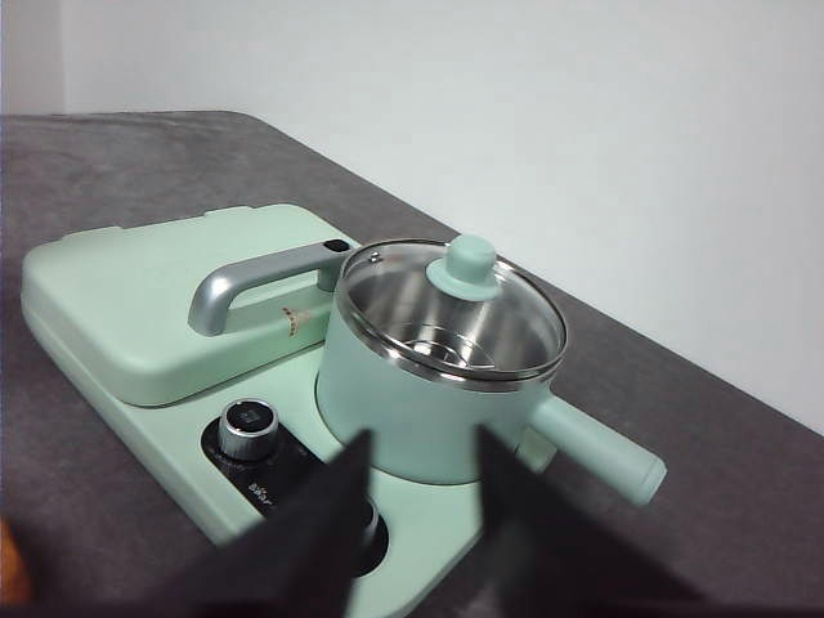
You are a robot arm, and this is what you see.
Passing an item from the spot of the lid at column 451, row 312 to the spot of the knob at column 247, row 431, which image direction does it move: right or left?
Left.
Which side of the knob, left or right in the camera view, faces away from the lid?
Left.
